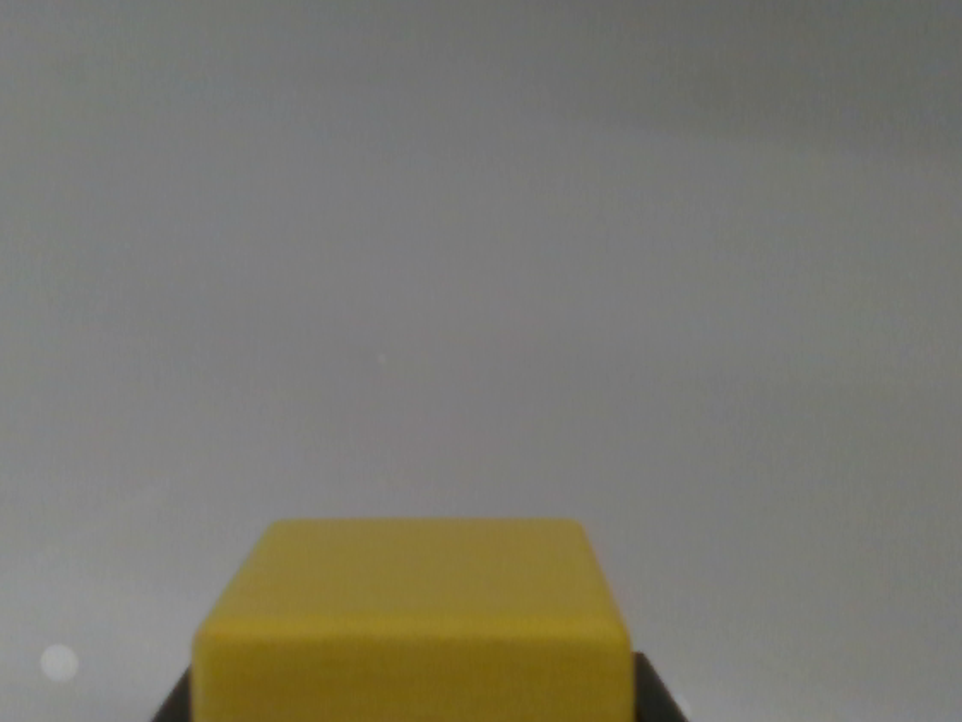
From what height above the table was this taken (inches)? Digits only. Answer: 15.9
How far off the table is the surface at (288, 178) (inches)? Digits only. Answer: 0.0
